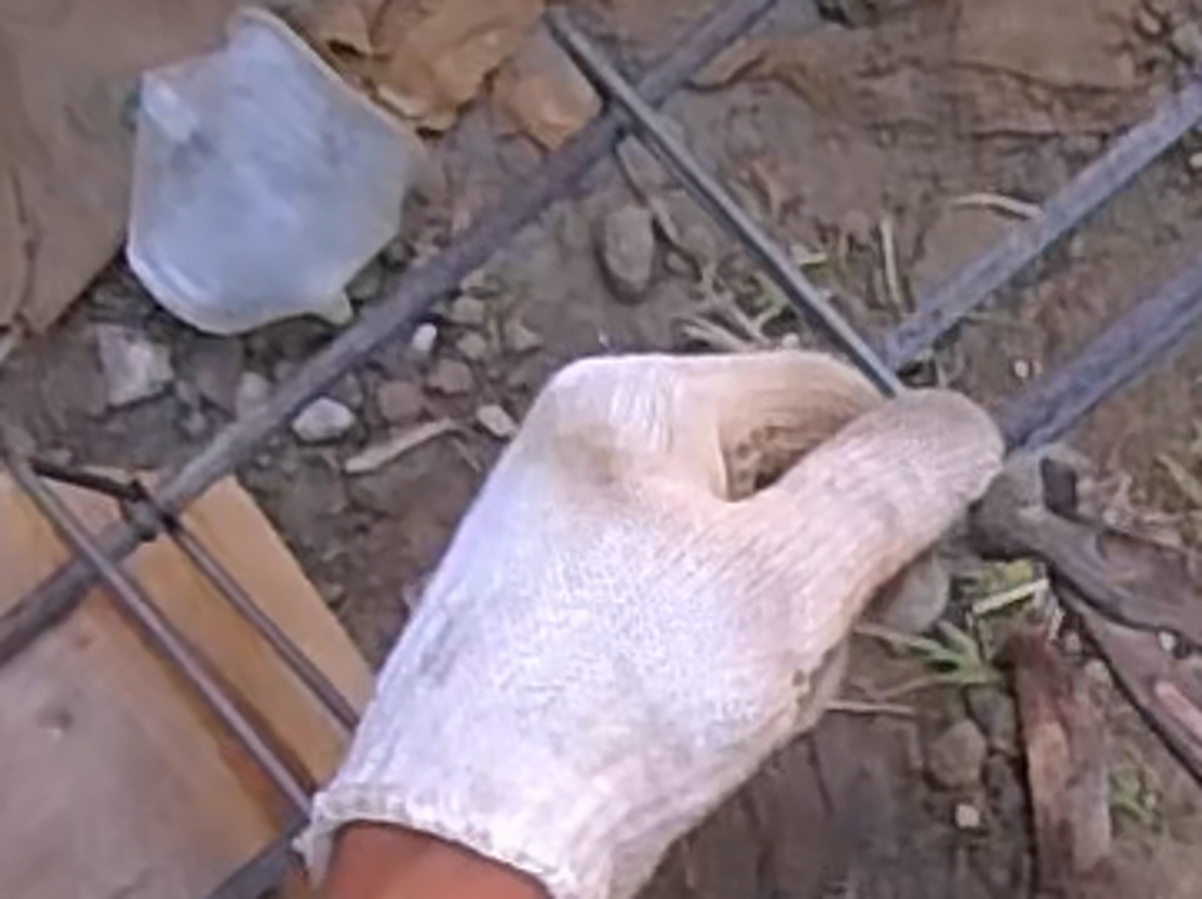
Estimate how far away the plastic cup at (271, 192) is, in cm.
60.6
